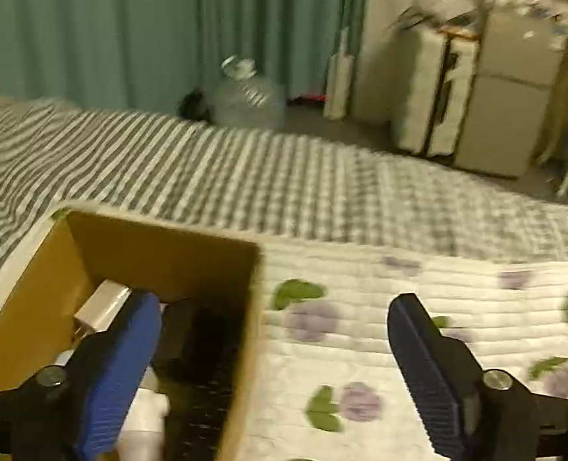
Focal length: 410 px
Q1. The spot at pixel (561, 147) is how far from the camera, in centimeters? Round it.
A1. 185 cm.

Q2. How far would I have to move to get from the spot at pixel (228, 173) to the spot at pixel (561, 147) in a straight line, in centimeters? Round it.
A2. 213 cm.

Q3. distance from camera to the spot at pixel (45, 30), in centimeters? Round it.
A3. 100 cm.

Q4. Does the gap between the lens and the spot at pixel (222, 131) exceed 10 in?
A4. Yep.

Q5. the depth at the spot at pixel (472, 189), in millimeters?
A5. 512 mm.

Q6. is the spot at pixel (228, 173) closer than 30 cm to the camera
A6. Nope.

